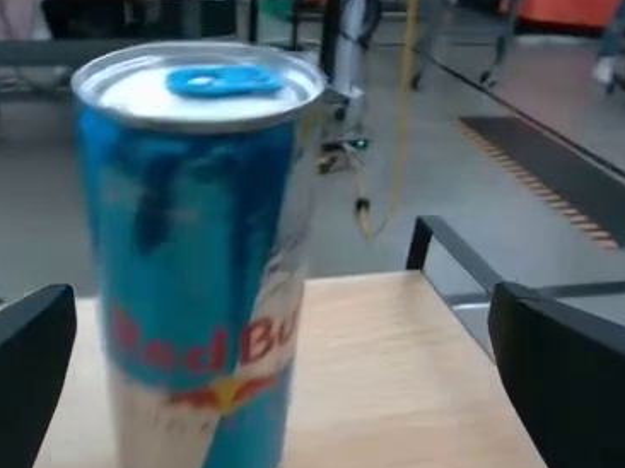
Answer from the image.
Right or left: which way to slide the gripper toward the canned beverage seen at (198,113)?

left

Along the gripper's forward direction, how far do the fingertips have left to the canned beverage seen at (198,113)? I need it in m. No need to be exact.

Approx. 0.02 meters.

